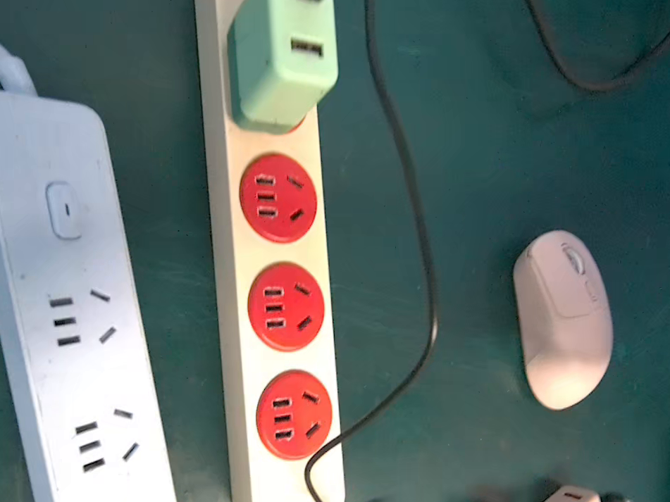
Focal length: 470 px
If image x increased to the left instead, would the x of the mouse minus the x of the green charger be negative or positive? negative
If the mouse got shoved away from the green charger, would it move to the right from the camera's view? yes
Suppose the picture is drawn on a screen starting at its bottom row. Which shows up first, the mouse or the green charger? the mouse
